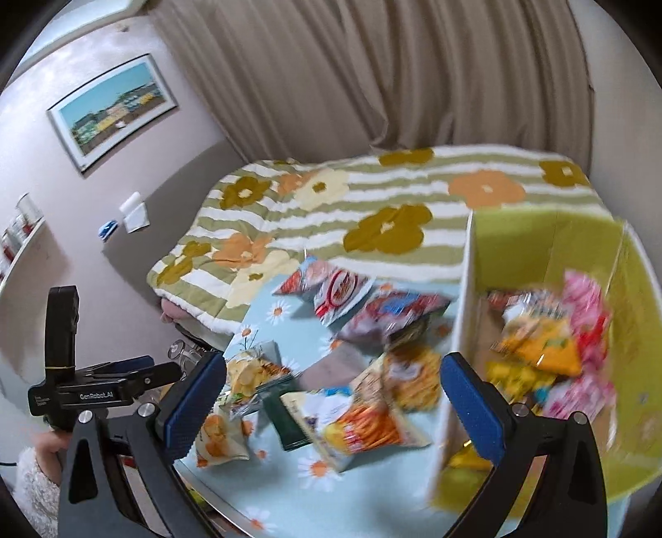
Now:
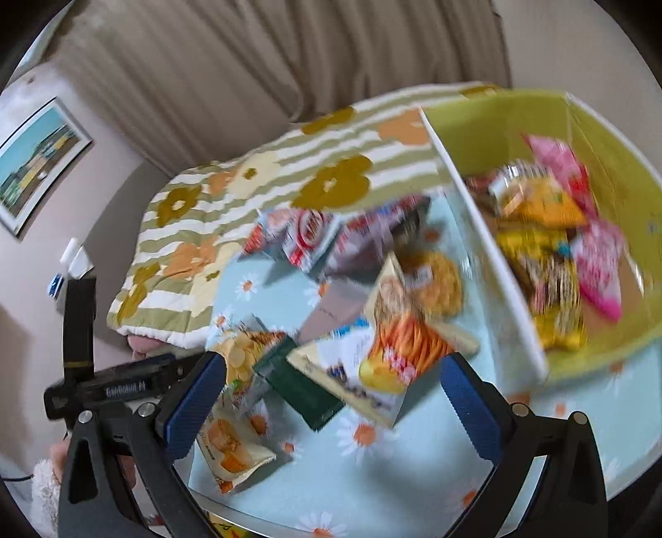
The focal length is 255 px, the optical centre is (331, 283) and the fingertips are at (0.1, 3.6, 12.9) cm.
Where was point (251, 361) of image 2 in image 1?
[256, 383]
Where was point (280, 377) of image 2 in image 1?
[274, 404]
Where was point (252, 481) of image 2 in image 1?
[224, 468]
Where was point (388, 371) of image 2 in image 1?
[342, 439]
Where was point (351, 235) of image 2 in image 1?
[365, 317]
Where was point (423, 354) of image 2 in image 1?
[373, 438]
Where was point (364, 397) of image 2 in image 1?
[325, 445]
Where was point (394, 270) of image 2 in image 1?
[380, 368]
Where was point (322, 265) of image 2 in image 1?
[340, 324]
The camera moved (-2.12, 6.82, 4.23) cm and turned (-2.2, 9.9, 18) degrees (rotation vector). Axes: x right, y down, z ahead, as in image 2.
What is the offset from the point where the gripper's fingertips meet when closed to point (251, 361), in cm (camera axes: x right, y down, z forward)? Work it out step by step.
Match in image 1: (256, 383)
Lens distortion: too large to triangulate
Depth ≈ 24.4 cm
Right of the camera ≈ -8.3 cm
Down from the camera ≈ 8.0 cm
From the fingertips = (right, down, depth) − fingertips = (-8.3, 8.0, 24.4) − (0.1, 3.6, 12.9) = (-8.4, 4.4, 11.5) cm
Between the fingers? no
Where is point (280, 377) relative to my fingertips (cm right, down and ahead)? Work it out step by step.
Match in image 1: (274, 404)
Lens distortion: too large to triangulate
Depth ≈ 24.5 cm
Right of the camera ≈ -5.2 cm
Down from the camera ≈ 9.6 cm
From the fingertips = (right, down, depth) − fingertips = (-5.2, 9.6, 24.5) − (0.1, 3.6, 12.9) = (-5.3, 6.0, 11.6) cm
Between the fingers? no
